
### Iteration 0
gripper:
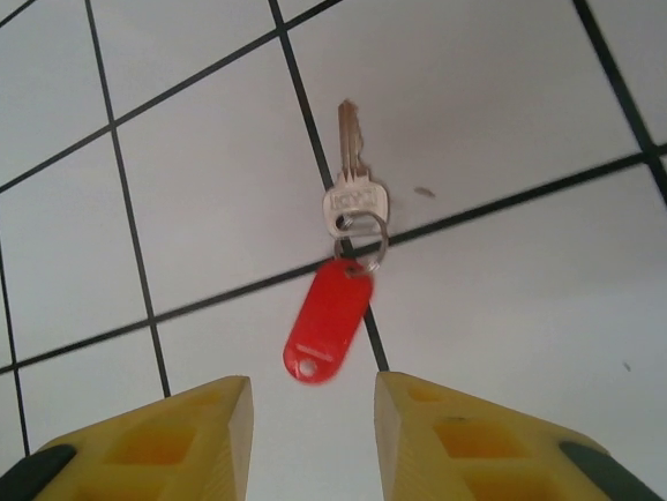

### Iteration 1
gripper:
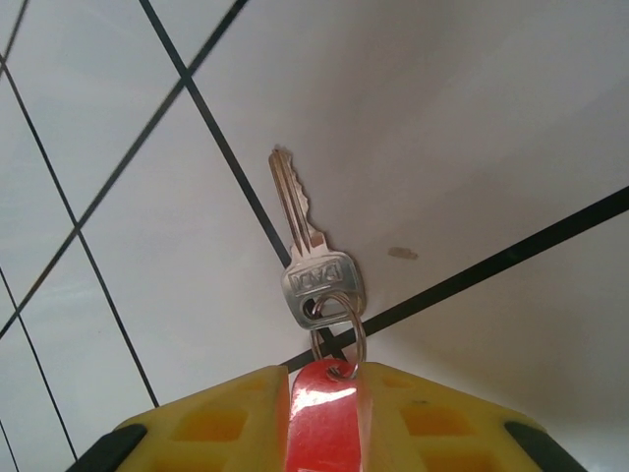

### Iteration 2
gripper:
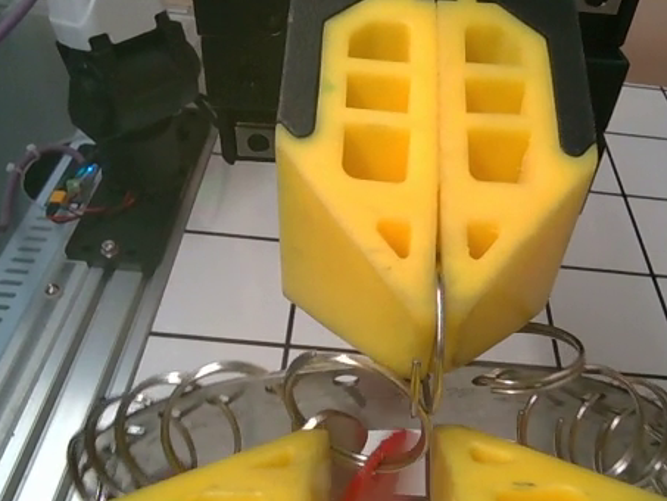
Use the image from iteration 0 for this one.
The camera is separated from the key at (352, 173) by 17.3 cm.
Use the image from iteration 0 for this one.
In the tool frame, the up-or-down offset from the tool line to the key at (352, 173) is 1.4 cm up.
